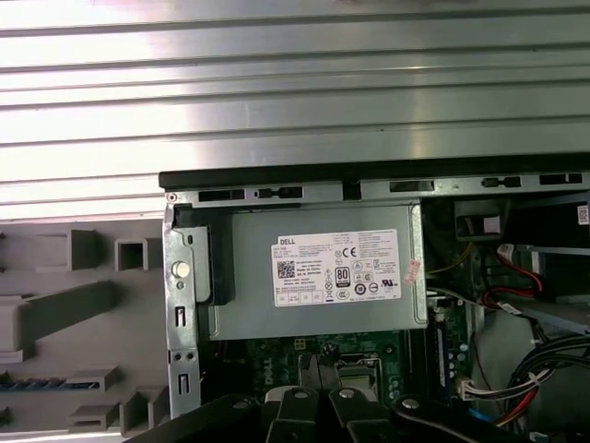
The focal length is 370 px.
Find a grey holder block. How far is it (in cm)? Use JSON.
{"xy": [80, 254], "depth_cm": 34.4}
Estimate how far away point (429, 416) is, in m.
0.084
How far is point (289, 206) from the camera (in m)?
0.219
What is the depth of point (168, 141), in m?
0.380
